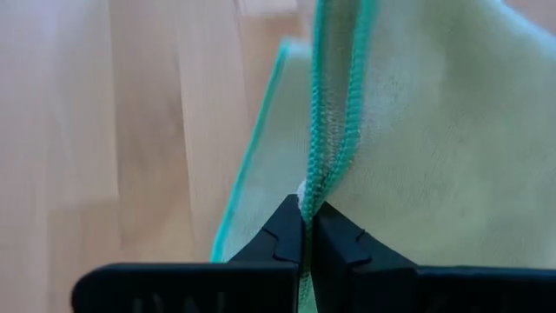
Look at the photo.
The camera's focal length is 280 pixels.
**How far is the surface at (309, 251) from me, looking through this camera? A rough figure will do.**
About 9 cm.

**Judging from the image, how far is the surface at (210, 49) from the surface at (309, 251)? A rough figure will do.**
The distance is about 17 cm.

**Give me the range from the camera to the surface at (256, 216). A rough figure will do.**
The depth is 19 cm.

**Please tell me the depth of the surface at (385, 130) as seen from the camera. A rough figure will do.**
About 19 cm from the camera.

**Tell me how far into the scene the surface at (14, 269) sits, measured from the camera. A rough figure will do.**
It's 18 cm away.

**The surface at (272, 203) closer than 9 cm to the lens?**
no

